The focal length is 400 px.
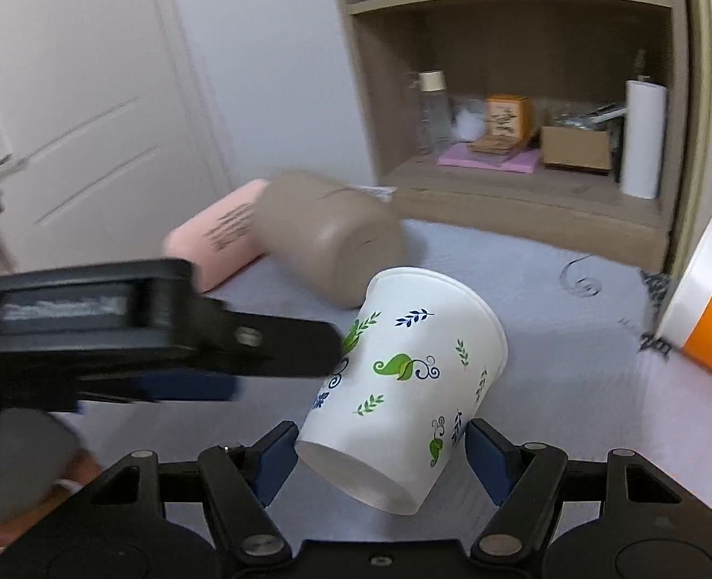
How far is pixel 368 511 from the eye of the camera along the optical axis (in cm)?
15.5

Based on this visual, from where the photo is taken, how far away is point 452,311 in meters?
0.137

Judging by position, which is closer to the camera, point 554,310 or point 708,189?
point 554,310

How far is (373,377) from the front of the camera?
4.92 inches

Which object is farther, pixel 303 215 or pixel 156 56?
pixel 156 56

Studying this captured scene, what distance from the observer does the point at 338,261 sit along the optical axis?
0.235m

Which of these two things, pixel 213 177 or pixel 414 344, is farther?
pixel 213 177

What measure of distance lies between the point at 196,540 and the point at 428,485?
0.084m

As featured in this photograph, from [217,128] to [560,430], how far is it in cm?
146.2

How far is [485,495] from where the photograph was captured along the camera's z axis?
0.486 ft

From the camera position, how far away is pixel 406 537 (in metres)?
0.142

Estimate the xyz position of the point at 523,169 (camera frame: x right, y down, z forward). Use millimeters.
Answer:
(269, -203, 600)

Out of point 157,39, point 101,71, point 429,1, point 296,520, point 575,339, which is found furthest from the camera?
point 157,39

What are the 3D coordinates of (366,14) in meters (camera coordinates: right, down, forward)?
(0.007, -0.454, 0.550)

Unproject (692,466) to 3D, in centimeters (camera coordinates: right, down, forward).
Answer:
(15.6, 7.7, 12.4)

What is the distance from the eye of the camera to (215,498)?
0.067 metres

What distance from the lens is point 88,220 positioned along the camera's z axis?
102.5cm

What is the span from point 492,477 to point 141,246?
134.7 centimetres

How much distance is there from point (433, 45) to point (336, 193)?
68.9 centimetres

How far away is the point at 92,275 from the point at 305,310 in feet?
0.682

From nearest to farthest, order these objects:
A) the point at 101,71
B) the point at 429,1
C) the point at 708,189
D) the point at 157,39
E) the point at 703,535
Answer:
the point at 703,535
the point at 708,189
the point at 429,1
the point at 101,71
the point at 157,39

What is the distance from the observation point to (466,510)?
145 mm

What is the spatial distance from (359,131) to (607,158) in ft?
2.285
